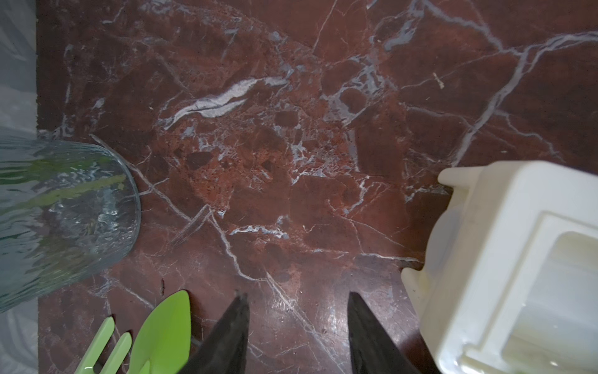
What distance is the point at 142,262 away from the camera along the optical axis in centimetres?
21.8

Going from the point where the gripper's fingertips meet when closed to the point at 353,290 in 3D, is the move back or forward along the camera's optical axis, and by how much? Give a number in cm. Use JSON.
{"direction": "forward", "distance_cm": 7.9}

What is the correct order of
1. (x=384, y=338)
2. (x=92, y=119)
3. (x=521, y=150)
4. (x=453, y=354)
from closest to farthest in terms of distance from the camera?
(x=384, y=338) < (x=453, y=354) < (x=521, y=150) < (x=92, y=119)

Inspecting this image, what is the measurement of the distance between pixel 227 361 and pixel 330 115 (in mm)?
152

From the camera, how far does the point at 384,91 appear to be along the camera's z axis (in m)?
0.157

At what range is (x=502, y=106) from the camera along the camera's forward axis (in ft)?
0.466

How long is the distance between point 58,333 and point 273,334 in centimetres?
27.9

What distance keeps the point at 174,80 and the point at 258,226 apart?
14.8 centimetres

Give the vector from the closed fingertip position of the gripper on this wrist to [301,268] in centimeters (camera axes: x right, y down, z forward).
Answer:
(0.3, 1.6, 8.7)

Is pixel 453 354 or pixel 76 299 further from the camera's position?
pixel 76 299

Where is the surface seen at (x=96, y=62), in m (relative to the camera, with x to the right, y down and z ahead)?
(-0.203, -0.116, 0.211)

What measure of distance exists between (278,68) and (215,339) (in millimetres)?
172

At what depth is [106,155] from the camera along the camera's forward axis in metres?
0.202

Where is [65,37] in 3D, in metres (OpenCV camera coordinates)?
(-0.240, -0.144, 0.216)

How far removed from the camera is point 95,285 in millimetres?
235

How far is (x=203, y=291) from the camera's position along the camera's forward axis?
205mm

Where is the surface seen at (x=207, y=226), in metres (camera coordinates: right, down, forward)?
(-0.085, 0.036, 0.198)

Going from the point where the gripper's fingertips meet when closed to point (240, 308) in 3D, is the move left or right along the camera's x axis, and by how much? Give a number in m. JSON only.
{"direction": "left", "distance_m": 0.023}

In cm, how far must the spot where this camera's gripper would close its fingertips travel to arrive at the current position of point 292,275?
9.2

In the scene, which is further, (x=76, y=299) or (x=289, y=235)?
(x=76, y=299)

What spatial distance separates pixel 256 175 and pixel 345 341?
0.154 m

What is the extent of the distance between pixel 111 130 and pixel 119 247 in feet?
0.363

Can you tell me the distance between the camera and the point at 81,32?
0.693ft

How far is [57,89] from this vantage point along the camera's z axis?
22.4cm

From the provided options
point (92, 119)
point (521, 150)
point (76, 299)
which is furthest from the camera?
point (76, 299)

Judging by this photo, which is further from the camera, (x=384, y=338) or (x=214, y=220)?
(x=214, y=220)

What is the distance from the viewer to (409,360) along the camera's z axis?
169mm
